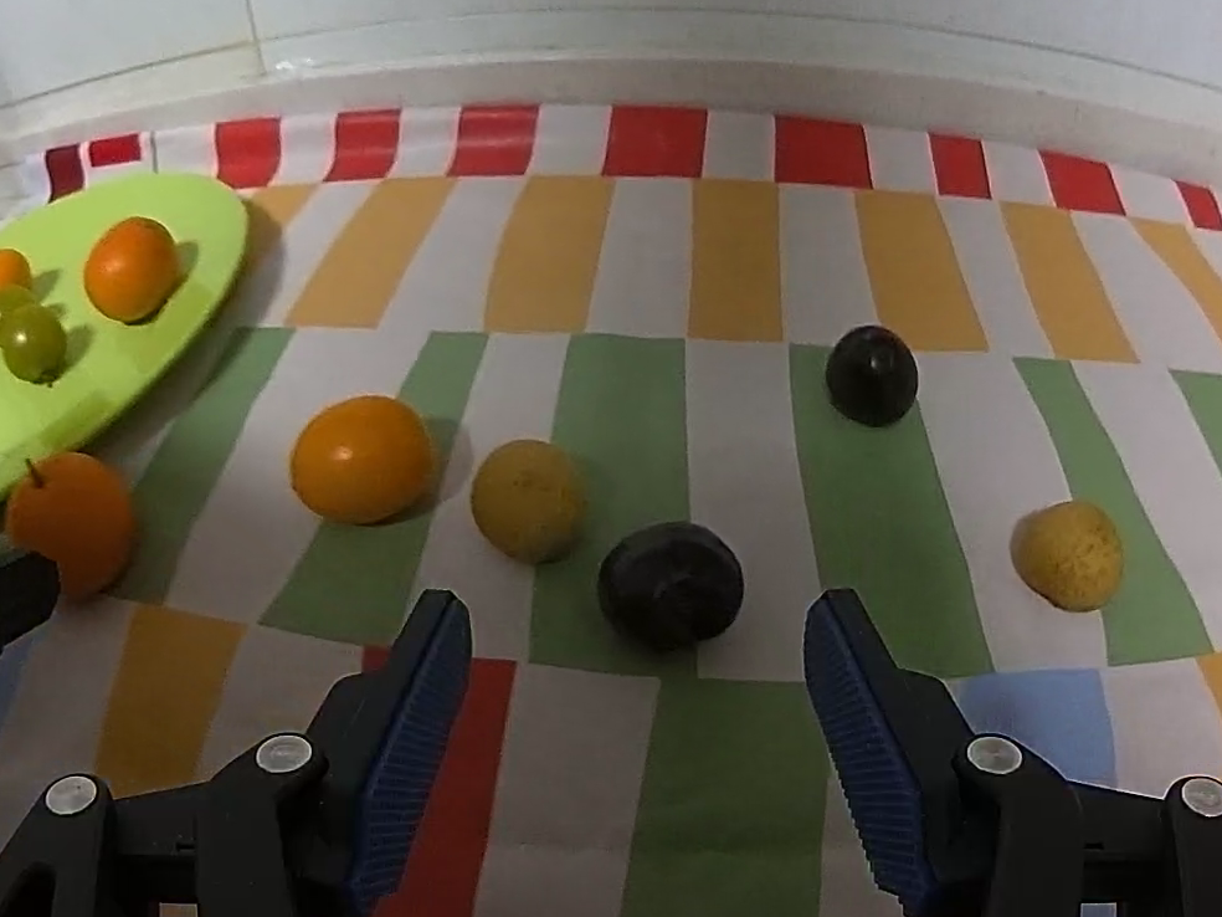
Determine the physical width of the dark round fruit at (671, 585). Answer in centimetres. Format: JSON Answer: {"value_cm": 3.0}
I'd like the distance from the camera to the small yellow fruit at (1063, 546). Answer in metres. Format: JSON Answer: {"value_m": 0.159}
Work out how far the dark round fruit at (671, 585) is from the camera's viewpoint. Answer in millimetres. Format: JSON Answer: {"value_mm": 153}
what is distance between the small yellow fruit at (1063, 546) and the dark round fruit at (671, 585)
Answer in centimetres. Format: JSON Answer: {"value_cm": 9.4}
